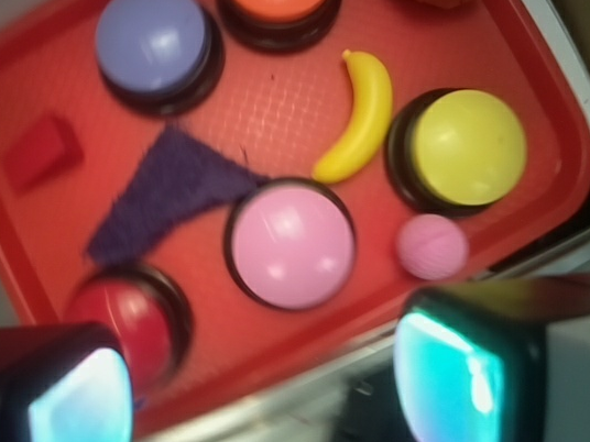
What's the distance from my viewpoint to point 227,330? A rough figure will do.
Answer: Around 239 millimeters.
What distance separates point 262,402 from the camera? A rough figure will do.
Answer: It's roughly 227 millimeters from the lens.
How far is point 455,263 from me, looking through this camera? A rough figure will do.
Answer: Around 218 millimeters.
